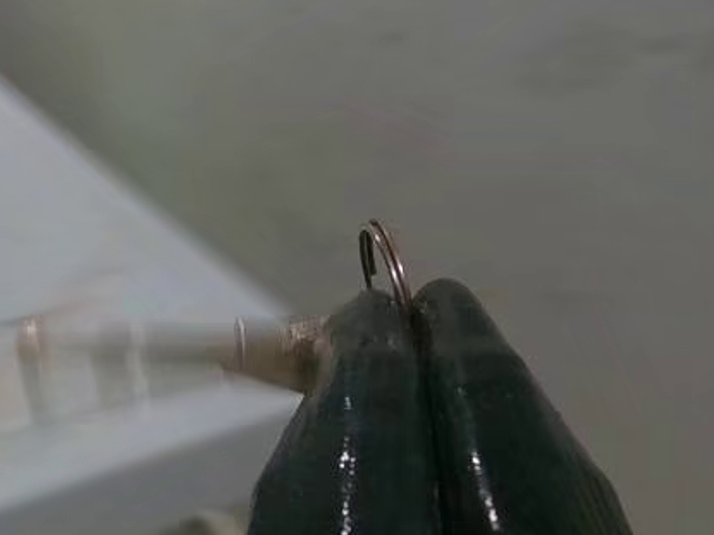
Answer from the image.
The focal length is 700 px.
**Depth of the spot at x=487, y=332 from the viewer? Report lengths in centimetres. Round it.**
Estimated at 8 centimetres.

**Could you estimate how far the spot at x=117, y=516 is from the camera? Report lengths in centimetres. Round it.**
25 centimetres.

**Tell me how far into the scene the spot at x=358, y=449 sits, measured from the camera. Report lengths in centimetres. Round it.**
Somewhere near 6 centimetres.

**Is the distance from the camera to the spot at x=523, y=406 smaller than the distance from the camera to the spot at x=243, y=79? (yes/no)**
Yes

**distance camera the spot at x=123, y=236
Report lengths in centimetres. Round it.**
Close to 42 centimetres.

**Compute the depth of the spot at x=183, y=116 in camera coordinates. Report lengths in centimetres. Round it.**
Roughly 91 centimetres.

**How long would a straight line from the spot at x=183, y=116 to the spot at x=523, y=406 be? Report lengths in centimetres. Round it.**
They're about 90 centimetres apart.

